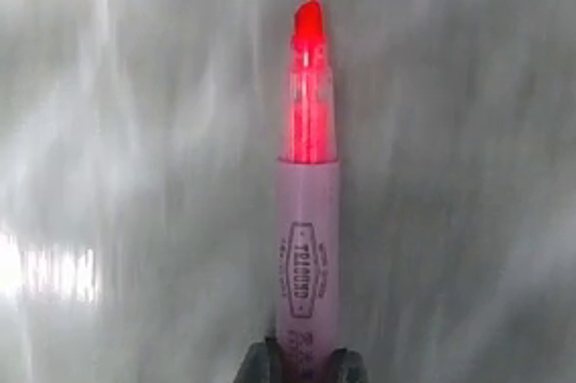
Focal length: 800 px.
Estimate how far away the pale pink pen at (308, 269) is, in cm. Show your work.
True size: about 1.0 cm
Edge pixels: (278, 269), (337, 269)
Apparent size = 337 - 278 = 59 px
Distance from the camera = focal length * true size / apparent size = 800 * 1.0 / 59 = 13.6 cm
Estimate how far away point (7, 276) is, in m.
0.14
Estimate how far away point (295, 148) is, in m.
0.13
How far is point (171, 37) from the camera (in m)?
0.13
